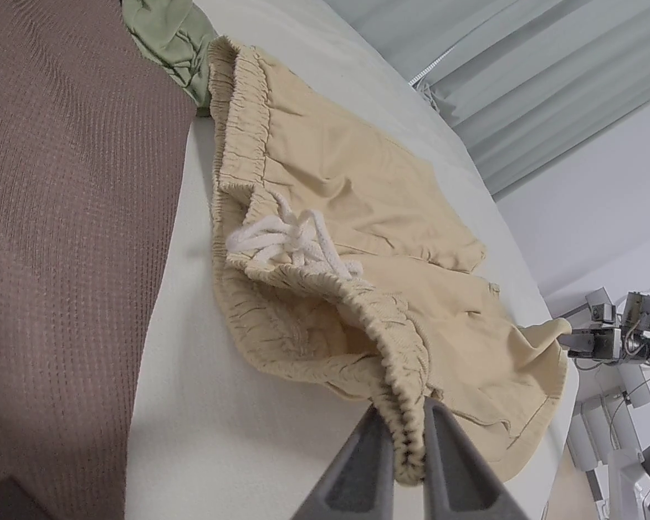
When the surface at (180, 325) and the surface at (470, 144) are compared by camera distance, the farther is the surface at (470, 144).
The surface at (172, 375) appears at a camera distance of 119mm.
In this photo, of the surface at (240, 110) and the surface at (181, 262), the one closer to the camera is the surface at (181, 262).
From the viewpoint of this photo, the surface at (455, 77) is 1171mm away.
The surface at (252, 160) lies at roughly 179mm from the camera.
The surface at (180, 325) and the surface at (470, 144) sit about 1899mm from each other.
